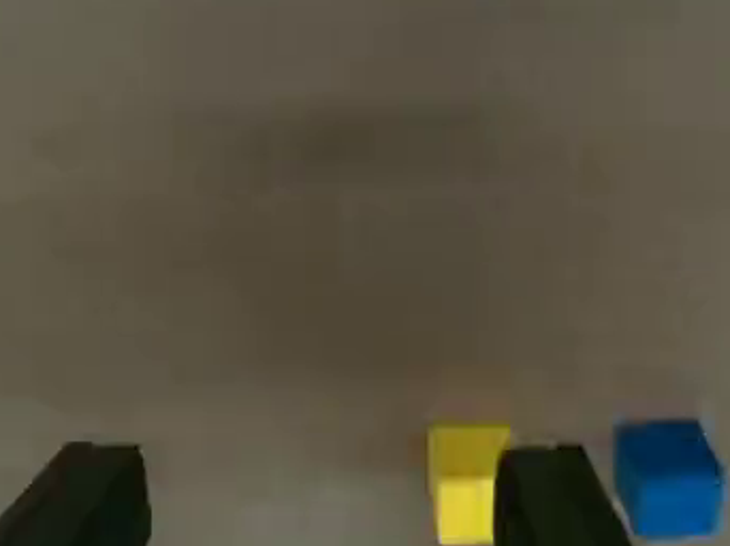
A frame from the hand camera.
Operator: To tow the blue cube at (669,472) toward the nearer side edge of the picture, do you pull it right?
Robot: Yes
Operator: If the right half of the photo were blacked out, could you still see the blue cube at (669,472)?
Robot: No
